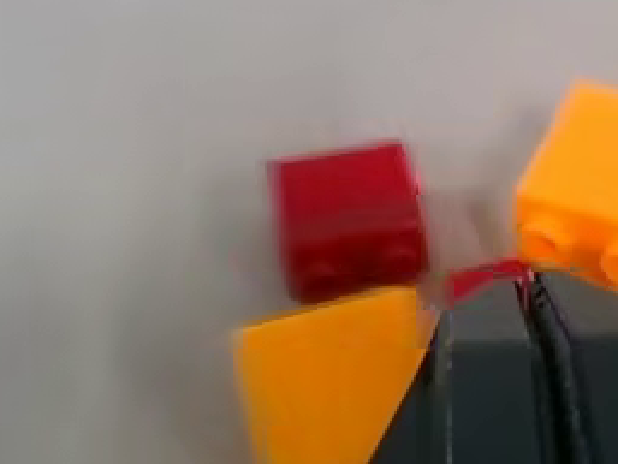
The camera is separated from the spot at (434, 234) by 20.8 centimeters.
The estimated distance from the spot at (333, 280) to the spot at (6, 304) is 7.0 centimeters.
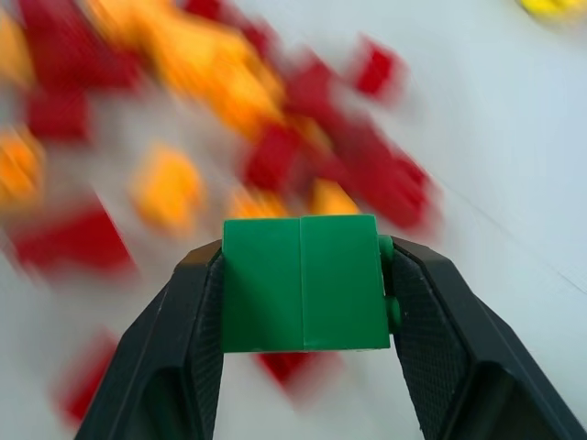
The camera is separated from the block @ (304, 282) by 8.6 centimeters.
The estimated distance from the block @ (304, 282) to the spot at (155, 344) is 3.7 centimeters.
